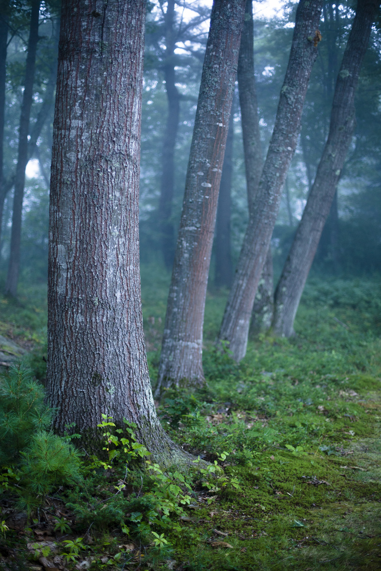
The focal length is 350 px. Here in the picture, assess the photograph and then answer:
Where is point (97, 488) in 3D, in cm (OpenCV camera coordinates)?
(-72, 157, 268)

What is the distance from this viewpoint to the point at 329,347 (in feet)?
26.7

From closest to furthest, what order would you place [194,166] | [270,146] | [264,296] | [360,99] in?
[194,166] → [270,146] → [264,296] → [360,99]

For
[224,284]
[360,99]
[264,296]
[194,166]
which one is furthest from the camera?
[224,284]

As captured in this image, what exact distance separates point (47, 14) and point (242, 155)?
1439cm

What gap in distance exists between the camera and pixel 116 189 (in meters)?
2.92

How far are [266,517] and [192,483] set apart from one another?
0.66 m

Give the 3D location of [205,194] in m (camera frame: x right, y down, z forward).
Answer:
(0.23, -1.36, 5.18)

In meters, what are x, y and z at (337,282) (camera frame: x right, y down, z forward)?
(5.70, -0.10, 13.48)

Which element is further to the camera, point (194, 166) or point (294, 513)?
point (194, 166)

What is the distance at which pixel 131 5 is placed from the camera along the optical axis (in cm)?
288

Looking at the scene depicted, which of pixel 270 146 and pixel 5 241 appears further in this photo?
pixel 5 241

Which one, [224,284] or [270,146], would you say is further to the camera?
[224,284]

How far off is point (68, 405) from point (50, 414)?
0.22 m

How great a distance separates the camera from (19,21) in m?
8.34

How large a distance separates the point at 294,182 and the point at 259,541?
2424cm

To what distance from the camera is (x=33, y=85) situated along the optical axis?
10914mm

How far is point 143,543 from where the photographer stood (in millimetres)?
2355

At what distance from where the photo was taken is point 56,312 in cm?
293

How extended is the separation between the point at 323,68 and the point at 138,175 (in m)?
11.5

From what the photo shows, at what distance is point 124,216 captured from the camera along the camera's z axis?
299cm

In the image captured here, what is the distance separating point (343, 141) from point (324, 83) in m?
5.75

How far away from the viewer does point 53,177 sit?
114 inches
